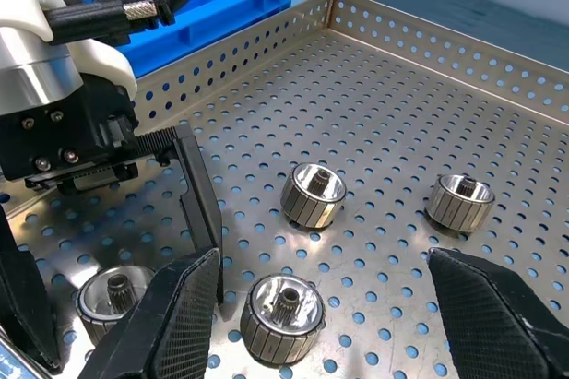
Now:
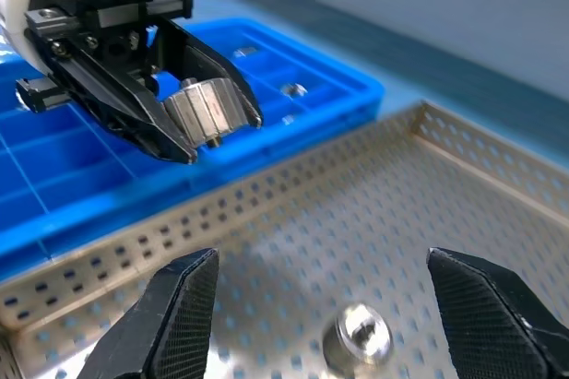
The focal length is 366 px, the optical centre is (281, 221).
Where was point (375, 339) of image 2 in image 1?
[328, 188]
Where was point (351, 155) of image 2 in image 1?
[273, 47]
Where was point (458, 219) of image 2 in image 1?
[381, 94]
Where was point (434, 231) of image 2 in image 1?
[362, 105]
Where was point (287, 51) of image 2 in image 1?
out of view
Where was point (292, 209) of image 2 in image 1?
[224, 100]
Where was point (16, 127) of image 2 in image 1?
out of view
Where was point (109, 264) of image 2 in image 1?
hidden
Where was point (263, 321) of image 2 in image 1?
[218, 197]
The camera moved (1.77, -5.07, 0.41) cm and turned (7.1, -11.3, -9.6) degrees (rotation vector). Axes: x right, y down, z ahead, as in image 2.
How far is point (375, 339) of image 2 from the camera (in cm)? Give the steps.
Match in image 1: (328, 188)
Lens distortion: small
Without the rotation = (328, 188) rotated by (-7.1, 11.3, 9.6) degrees = (405, 248)
Disparity in y = 248 - 339 = -91 px
Pixels from centre = 248 - 221 = 27 px
Depth = (focal length * move down - pixels from centre * move ahead) / disparity = (366 * (-5.07) - 27 * 0.41) / (-91) = (-1855.62 - 11.07) / (-91) = -1866.69 / (-91) = 20.5 cm
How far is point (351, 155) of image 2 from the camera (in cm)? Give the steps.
Match in image 1: (273, 47)
Lens distortion: small
Without the rotation = (273, 47) rotated by (-7.1, 11.3, 9.6) degrees = (369, 104)
Disparity in y = 104 - 155 = -51 px
Pixels from centre = 104 - 221 = -117 px
Depth = (focal length * move down - pixels from centre * move ahead) / disparity = (366 * (-5.07) - (-117) * 0.41) / (-51) = (-1855.62 - (-47.97)) / (-51) = -1807.65 / (-51) = 35.4 cm
